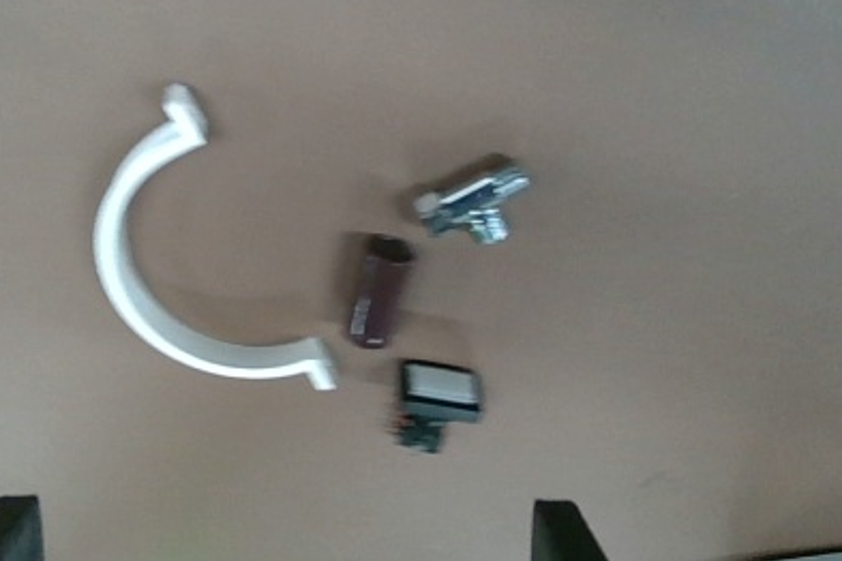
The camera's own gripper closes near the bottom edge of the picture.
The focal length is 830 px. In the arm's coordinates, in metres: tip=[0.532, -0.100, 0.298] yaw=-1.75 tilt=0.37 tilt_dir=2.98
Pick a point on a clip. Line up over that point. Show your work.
Clip: pixel (148, 296)
Spot straight below the gripper: (313, 95)
Error right in the picture ≈ -0.101 m
Error up in the picture ≈ -0.121 m
Picture right, in the arm's axes = (cos(yaw), sin(yaw)) = (cos(-1.75), sin(-1.75)) = (-0.178, -0.984)
Picture up, in the arm's axes = (-sin(yaw), cos(yaw)) = (0.984, -0.178)
Move = error right × picture right + error up × picture up = -0.101 × (-0.178, -0.984) + (-0.121) × (0.984, -0.178) = (-0.101, 0.121) m
Target = tip + move = (0.532, -0.100) + (-0.101, 0.121) = (0.431, 0.021) m
Distance to move = √((-0.101)² + 0.121²) = 0.158 m
Already lined up (within 0.02 m)? 0.158 ≥ 0.02, so no
